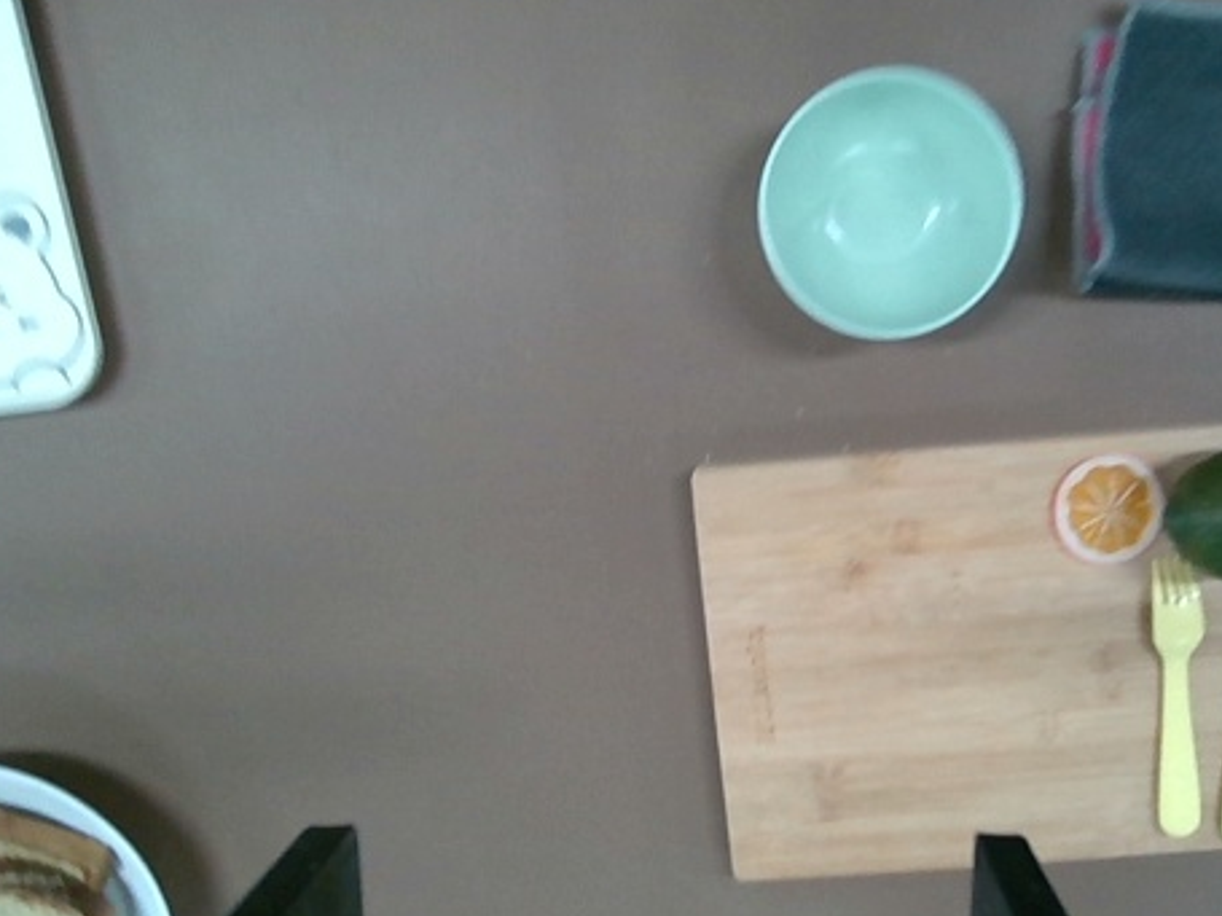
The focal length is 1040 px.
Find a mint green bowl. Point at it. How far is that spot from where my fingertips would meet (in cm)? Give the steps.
Where the fingertips would meet: pixel (676, 858), depth ~ 16.4 cm
Mint green bowl: pixel (890, 200), depth ~ 51.6 cm
Forward = object depth - fingertip depth = 51.6 - 16.4 = 35.2 cm
Right of the fingertips ~ 8.3 cm
Down from the fingertips ~ -19.9 cm
Total distance = sqrt(forward**2 + right**2 + down**2) = sqrt(35.2**2 + 8.3**2 + (-19.9)**2) = 41.3 cm
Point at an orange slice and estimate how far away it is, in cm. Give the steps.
Location: (1110, 495)
Edge pixels: (1107, 455), (1107, 562)
Size in the image = 562 - 455 = 107 px
Real size ~ 5.6 cm
Distance from the camera = focal length * real size / size in the image = 1040 * 5.6 / 107 = 54.4 cm
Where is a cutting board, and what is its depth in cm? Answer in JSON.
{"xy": [933, 678], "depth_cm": 55.8}
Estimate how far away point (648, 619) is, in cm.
57.4
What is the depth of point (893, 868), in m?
0.58
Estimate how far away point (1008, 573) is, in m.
0.55
